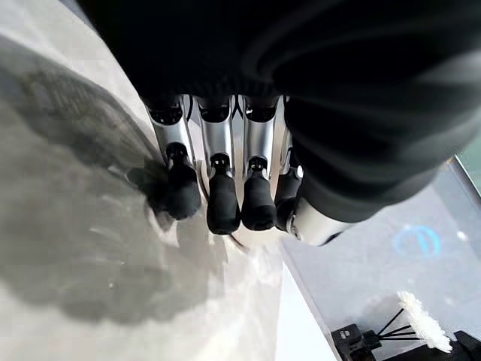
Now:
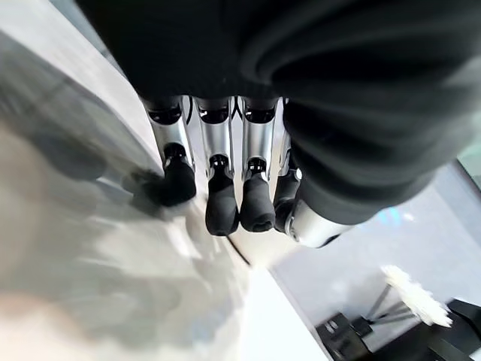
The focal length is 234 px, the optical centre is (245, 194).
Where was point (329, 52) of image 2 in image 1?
on the gripper
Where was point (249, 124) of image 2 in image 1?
on the gripper
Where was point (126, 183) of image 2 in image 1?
on the gripper
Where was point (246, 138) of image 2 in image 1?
on the gripper
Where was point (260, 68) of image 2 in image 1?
on the gripper
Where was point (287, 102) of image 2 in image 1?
on the gripper
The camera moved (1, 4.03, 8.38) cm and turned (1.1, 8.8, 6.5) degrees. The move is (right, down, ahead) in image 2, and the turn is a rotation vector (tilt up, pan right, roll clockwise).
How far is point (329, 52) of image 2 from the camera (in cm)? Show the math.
Match in image 1: it moves with the camera, so can't triangulate
Depth by eye ≈ 4.4 cm
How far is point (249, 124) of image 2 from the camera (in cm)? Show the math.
Match in image 1: it moves with the camera, so can't triangulate
Depth by eye ≈ 10.4 cm
